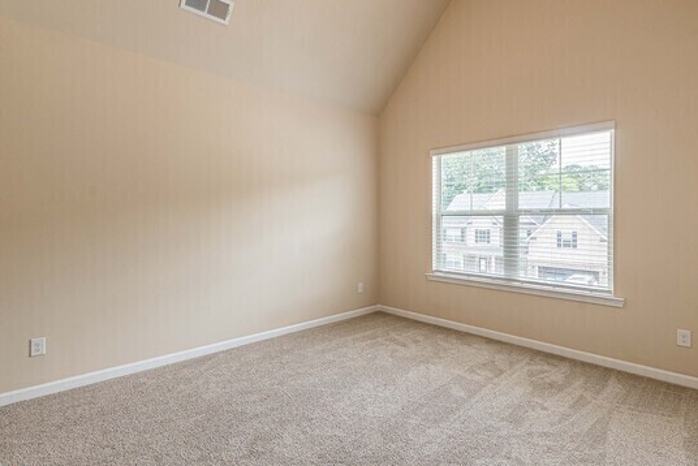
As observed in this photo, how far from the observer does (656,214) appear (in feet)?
9.37

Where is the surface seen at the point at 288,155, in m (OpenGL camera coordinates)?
(-0.64, 0.83, -4.09)

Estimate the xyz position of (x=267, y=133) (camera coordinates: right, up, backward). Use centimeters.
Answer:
(-83, 103, -391)

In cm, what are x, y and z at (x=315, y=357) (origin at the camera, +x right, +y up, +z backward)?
(-29, -110, -346)

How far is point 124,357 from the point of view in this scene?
3114 mm

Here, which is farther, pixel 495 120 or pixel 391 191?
pixel 391 191

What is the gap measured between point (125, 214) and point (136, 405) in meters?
1.43

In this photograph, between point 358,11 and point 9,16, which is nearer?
point 9,16

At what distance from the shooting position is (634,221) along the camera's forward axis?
296 cm

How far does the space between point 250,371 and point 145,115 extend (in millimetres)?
2263

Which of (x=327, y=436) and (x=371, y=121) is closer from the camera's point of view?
(x=327, y=436)

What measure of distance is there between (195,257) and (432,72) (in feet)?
10.5

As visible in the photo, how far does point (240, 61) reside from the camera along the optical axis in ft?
11.5

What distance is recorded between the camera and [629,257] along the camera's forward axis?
3014mm

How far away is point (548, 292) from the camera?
3.48 m

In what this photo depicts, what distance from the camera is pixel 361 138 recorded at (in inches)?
188

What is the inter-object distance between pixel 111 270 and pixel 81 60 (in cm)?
159

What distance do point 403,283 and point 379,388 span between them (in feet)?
6.82

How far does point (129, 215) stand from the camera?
10.2ft

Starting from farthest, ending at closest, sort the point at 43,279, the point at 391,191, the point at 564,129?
1. the point at 391,191
2. the point at 564,129
3. the point at 43,279

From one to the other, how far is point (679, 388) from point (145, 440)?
351 cm

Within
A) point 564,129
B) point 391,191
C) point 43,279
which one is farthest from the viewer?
point 391,191

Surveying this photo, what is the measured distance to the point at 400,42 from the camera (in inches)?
165
